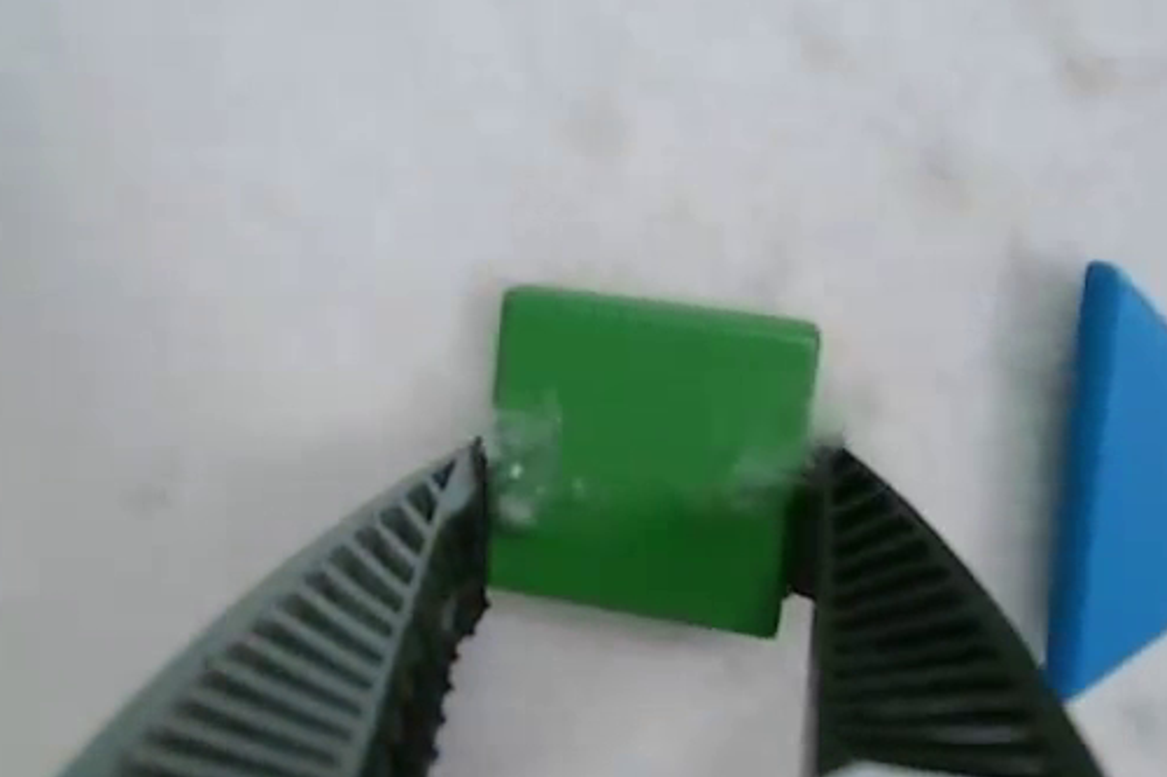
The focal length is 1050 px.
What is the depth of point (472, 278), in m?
0.128
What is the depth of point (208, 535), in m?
0.137
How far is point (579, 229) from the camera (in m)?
0.125
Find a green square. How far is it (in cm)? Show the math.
Location: (657, 428)
Edges: (628, 613), (665, 302)
Size in pixels = √((665 − 628)² + (613 − 302)²) = 313 px
True size ≈ 3.4 cm
Depth = focal length × true size / size in pixels = 1050 × 3.4 / 313 = 11.4 cm
